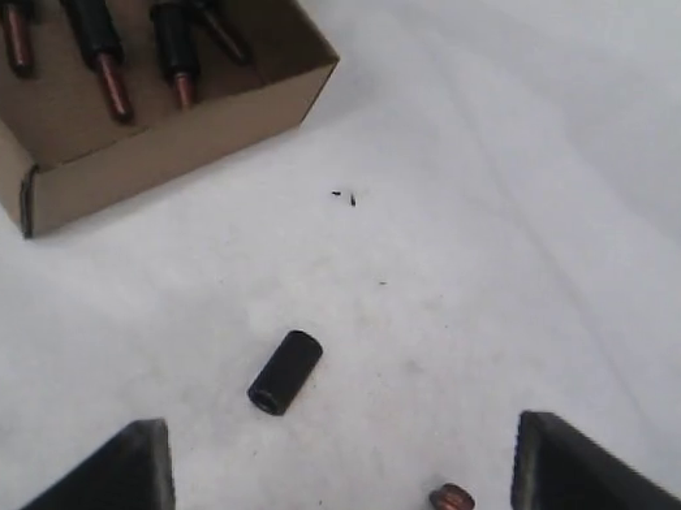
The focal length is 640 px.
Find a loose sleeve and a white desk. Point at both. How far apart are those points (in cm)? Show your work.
Loose sleeve: at (285, 372), depth ≈ 25.6 cm
White desk: at (570, 197), depth ≈ 38.1 cm
Gap in the image plane ≈ 18.1 cm
Depth gap = 38.1 - 25.6 = 12.5 cm
Total distance = √(gap in the image plane² + depth gap²) = √(18.1² + 12.5²) = 22.0 cm
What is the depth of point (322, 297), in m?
0.290
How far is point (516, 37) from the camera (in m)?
0.418
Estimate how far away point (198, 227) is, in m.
0.279
